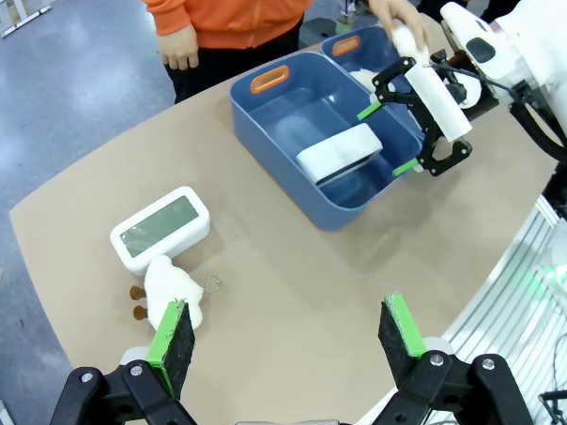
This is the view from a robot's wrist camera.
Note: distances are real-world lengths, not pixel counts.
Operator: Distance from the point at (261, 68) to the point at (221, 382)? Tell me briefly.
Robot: Best guess: 18.9 inches.
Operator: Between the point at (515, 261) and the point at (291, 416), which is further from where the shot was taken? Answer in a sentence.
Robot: The point at (515, 261) sits farther back.
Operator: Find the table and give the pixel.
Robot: (297, 286)
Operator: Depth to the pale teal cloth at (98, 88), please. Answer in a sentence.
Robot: I can't spot any pale teal cloth.
